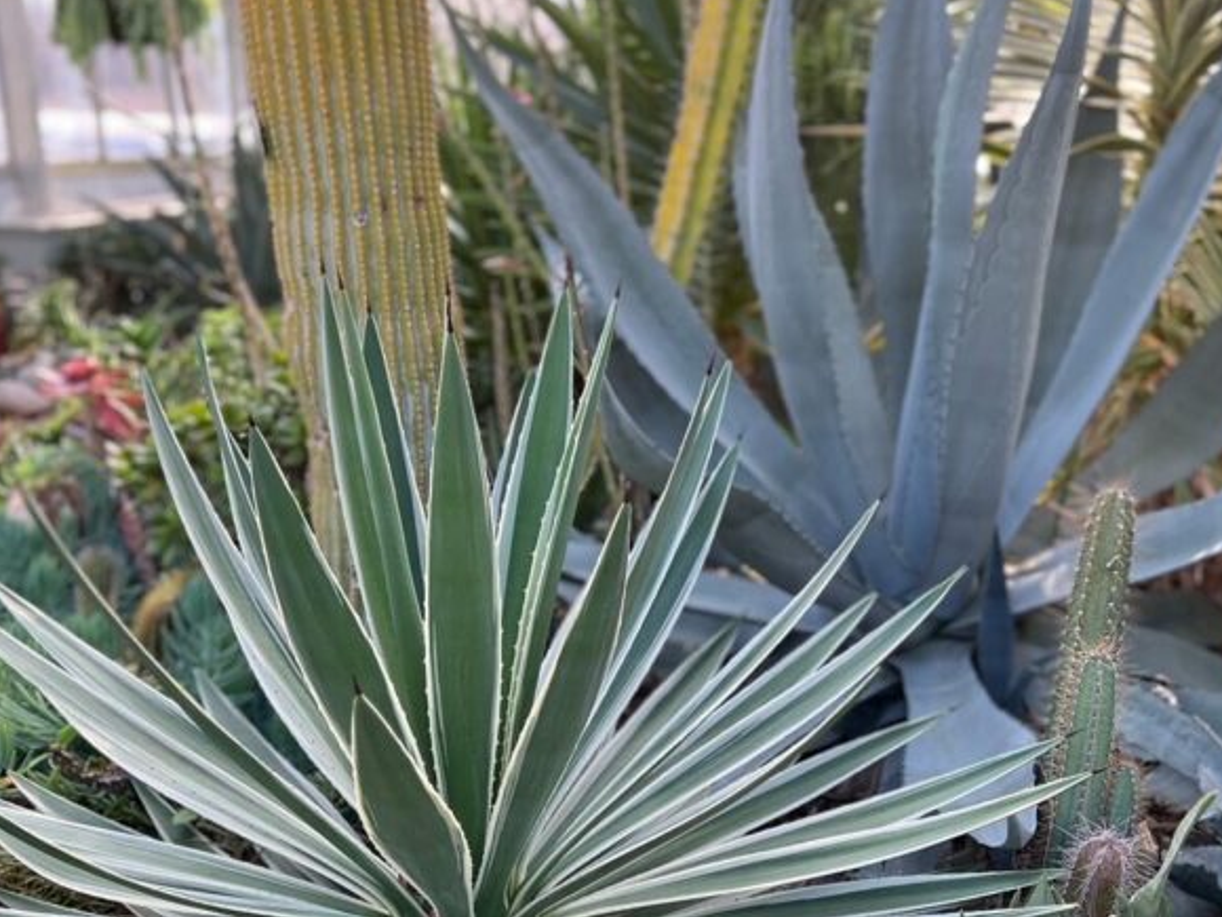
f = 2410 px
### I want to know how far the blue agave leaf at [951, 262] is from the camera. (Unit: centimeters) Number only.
213

